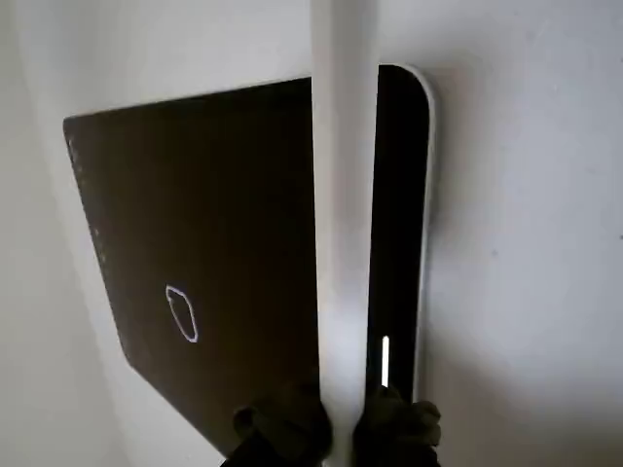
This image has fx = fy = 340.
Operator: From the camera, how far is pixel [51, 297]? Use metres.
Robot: From the lens, pixel [51, 297] is about 0.36 metres away.
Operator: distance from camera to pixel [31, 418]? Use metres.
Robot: Measured from the camera, pixel [31, 418] is 0.38 metres away.
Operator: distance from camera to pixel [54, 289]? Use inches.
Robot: From the viewpoint of this photo, pixel [54, 289] is 14 inches away.
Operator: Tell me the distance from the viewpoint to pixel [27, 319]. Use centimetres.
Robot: The range from the camera to pixel [27, 319] is 35 centimetres.
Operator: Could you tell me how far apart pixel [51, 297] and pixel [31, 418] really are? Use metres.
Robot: The 3D distance between pixel [51, 297] and pixel [31, 418] comes to 0.15 metres.
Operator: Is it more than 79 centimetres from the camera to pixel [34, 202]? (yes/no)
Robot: no
